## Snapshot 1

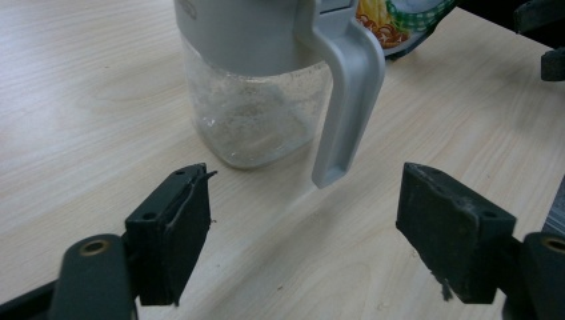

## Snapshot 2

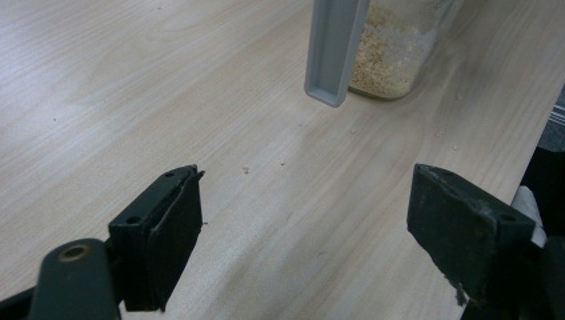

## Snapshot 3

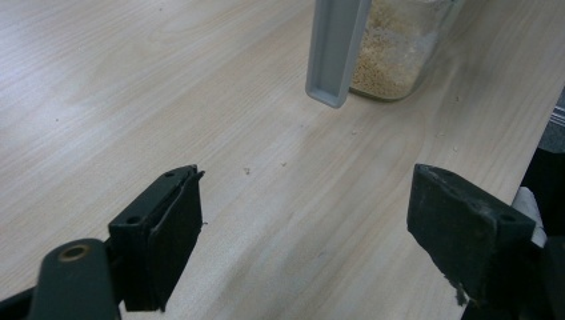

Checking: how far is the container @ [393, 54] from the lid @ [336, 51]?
4.5 centimetres.

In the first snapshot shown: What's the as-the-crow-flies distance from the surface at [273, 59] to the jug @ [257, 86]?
2.1 centimetres.

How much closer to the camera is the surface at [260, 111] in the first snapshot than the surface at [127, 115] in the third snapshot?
3.0 centimetres.

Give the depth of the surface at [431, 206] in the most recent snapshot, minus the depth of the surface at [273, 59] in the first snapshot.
-3.5 centimetres.

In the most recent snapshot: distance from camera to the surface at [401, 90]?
17.6 centimetres.

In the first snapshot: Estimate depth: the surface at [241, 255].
14.4 centimetres.

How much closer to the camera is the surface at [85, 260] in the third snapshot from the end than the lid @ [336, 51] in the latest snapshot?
7.1 centimetres.

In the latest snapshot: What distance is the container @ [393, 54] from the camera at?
15.6 centimetres.

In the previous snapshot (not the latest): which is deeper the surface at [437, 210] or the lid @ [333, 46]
The lid @ [333, 46].

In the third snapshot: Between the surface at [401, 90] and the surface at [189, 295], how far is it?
16.0 centimetres.

